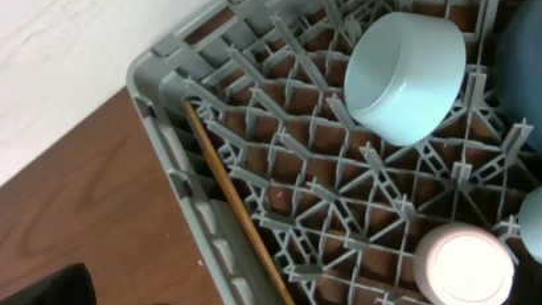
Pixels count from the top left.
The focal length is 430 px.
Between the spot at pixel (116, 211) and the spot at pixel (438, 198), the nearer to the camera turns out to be the spot at pixel (438, 198).
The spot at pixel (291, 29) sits 0.494 m from the camera.
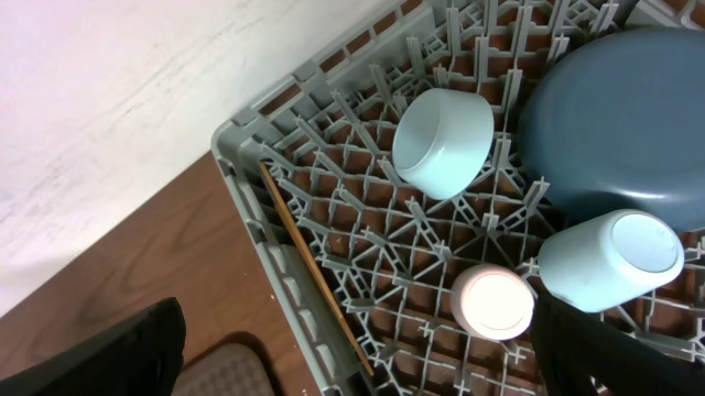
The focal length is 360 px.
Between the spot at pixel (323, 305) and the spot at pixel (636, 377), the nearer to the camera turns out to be the spot at pixel (636, 377).
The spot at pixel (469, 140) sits 0.327 m from the camera.
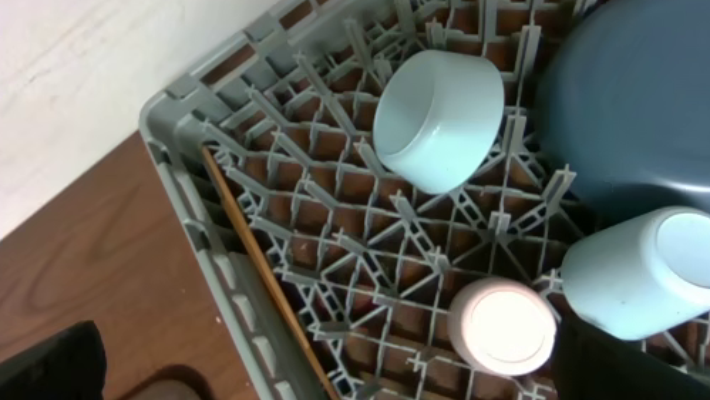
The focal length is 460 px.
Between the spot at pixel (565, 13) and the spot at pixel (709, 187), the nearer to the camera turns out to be the spot at pixel (709, 187).
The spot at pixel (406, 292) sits 0.411 m from the camera.
